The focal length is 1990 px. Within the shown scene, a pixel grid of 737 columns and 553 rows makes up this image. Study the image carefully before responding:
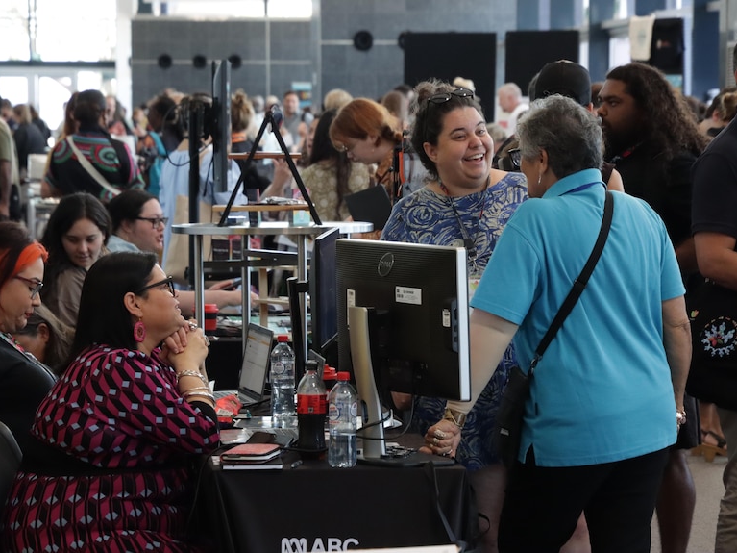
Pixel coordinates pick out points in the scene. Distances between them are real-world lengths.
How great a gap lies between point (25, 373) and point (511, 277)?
1.66 m

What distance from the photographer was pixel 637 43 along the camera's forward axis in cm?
1936

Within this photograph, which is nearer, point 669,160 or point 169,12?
point 669,160

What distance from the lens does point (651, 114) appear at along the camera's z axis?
653 cm

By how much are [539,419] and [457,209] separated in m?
1.19

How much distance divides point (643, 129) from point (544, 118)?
2.21 m

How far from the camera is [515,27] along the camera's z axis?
102 feet

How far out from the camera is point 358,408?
547 cm

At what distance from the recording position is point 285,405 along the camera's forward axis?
18.6 ft

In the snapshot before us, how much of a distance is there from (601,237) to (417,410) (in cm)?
118

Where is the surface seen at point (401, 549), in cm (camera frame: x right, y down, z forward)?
(5, 42, 306)

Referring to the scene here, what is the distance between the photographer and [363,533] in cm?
448

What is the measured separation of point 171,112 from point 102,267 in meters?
9.01

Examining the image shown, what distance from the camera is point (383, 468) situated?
14.7 ft

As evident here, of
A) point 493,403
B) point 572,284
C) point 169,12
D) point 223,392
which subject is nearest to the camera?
point 572,284

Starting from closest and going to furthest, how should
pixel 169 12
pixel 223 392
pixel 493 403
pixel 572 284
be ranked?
pixel 572 284, pixel 493 403, pixel 223 392, pixel 169 12

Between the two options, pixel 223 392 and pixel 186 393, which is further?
pixel 223 392

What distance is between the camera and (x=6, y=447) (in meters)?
4.95

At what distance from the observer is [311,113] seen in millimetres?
26805

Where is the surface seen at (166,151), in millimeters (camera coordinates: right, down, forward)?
(-1382, -856, 13637)

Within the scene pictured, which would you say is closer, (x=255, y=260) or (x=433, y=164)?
(x=433, y=164)

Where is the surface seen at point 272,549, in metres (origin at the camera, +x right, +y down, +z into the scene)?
(-0.22, 0.61, 4.47)

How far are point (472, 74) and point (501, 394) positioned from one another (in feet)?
54.2
